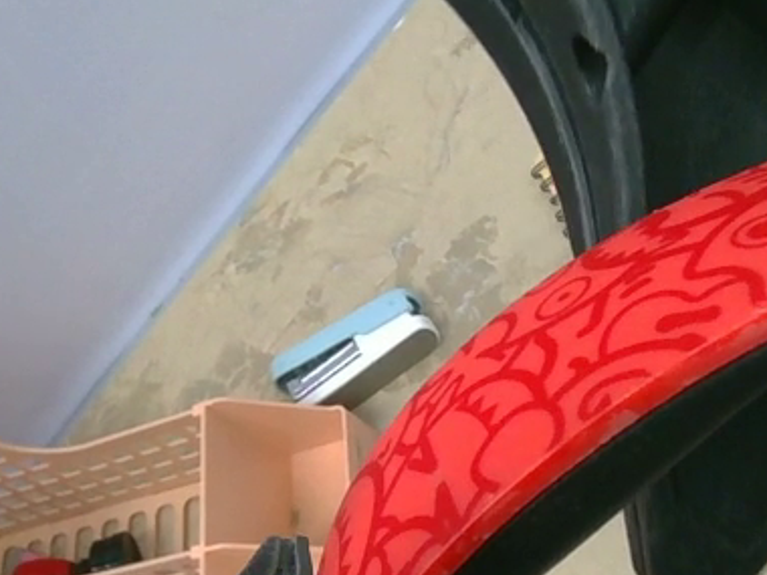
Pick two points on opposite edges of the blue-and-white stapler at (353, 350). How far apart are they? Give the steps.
True size ≈ 4.8 cm
Edges: (337, 322), (377, 391)
Size in the image = sqrt((377 - 337)^2 + (391 - 322)^2) = 80 px
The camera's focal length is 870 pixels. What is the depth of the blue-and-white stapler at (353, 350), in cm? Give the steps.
Depth = focal length * true size / size in the image = 870 * 4.8 / 80 = 52.2 cm
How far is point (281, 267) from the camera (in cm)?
61.0
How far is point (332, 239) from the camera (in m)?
0.60
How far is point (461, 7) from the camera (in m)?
0.15
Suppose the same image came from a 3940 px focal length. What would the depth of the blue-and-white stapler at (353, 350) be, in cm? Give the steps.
Depth = focal length * true size / size in the image = 3940 * 4.8 / 80 = 236.4 cm
